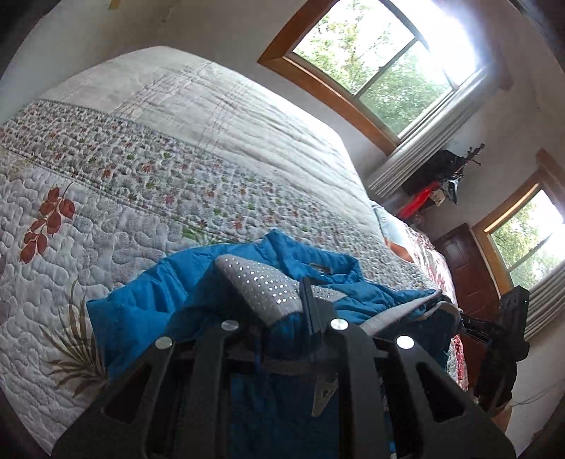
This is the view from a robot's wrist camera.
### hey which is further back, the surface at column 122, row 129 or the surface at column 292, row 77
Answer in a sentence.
The surface at column 292, row 77 is the more distant one.

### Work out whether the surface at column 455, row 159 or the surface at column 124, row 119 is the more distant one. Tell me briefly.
Looks like the surface at column 455, row 159.

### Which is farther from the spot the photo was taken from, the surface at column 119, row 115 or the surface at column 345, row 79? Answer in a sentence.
The surface at column 345, row 79 is the more distant one.

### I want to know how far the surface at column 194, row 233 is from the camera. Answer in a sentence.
It's 24.7 cm away.

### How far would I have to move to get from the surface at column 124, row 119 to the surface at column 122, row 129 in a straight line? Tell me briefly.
Approximately 3.3 cm.

